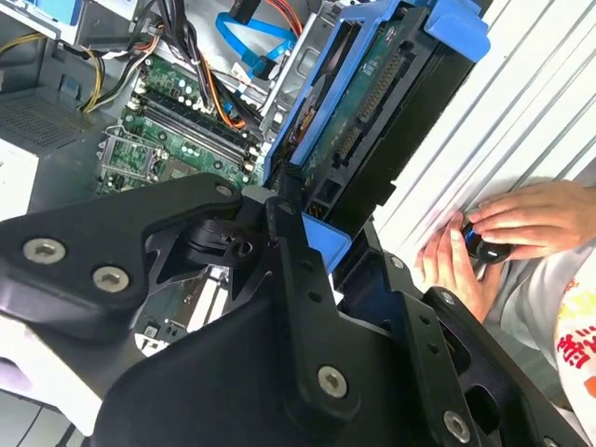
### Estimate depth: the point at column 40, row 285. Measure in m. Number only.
0.060

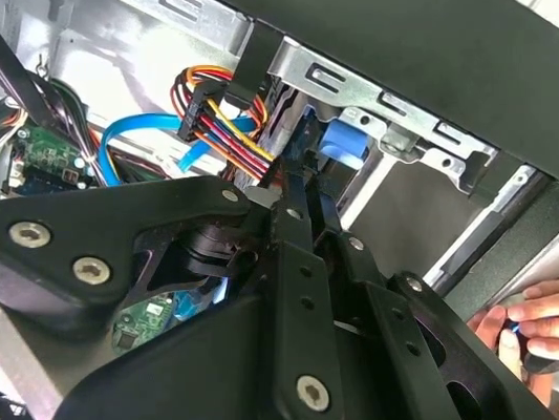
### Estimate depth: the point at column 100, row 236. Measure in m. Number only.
0.075

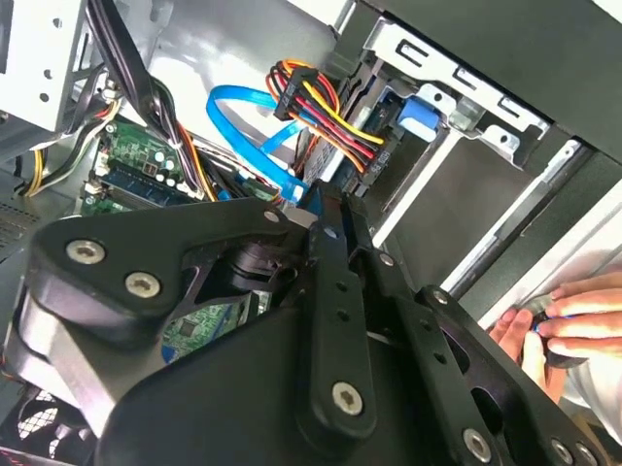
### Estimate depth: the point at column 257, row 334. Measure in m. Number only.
0.076

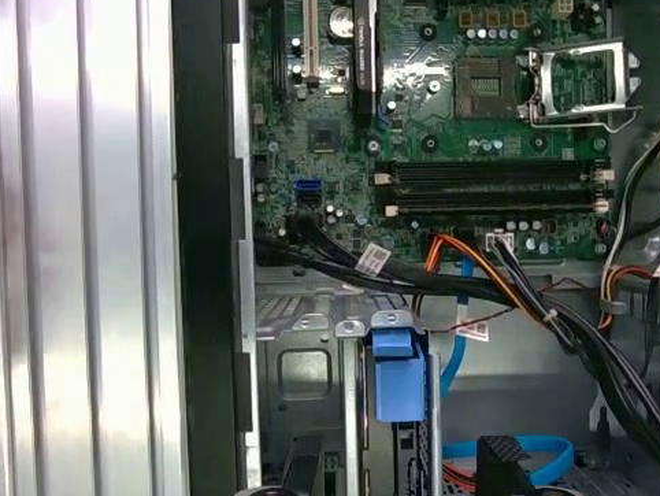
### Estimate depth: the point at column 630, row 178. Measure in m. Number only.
0.358

